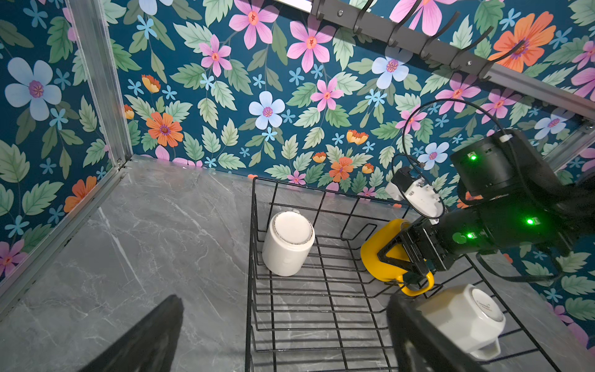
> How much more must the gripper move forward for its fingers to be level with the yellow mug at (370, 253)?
233 mm along the approach axis.
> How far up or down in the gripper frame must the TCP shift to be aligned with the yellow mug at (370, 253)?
The gripper should go 192 mm down.
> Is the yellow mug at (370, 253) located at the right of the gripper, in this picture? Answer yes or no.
Yes.
